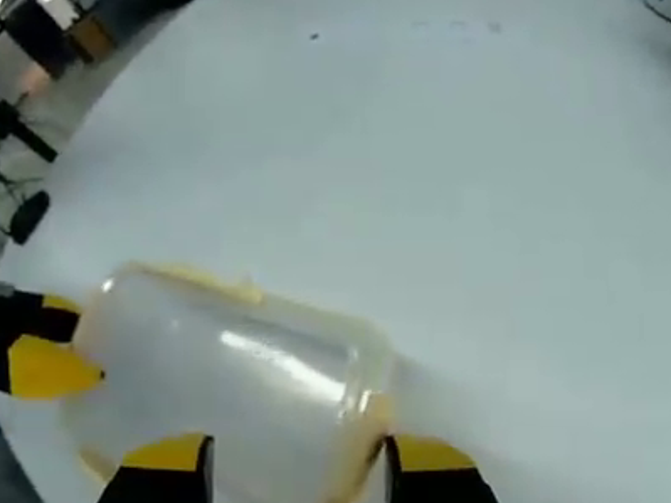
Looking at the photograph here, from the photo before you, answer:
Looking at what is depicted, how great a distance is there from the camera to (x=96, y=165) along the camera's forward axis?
0.413m

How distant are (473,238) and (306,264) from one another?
0.108 meters

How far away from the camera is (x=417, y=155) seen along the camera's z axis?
0.247 metres

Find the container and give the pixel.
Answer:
[224, 392]

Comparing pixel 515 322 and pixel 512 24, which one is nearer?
pixel 515 322

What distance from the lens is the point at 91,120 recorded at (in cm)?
52.3

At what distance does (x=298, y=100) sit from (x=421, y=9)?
0.684 ft

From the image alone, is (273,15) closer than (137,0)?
Yes

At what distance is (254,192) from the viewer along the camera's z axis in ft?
0.910

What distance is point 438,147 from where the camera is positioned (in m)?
0.246

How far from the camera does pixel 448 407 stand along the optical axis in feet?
0.547

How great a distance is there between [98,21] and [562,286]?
5.235 metres

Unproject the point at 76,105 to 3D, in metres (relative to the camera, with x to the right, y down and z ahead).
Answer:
(-2.730, -1.649, 2.861)

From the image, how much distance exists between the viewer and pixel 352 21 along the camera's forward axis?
0.377 m

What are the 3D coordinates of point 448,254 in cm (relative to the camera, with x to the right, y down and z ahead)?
(6.8, 0.2, 20.7)

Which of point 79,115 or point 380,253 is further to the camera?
point 79,115

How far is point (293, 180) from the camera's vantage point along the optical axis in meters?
0.271

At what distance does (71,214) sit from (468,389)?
0.484 m
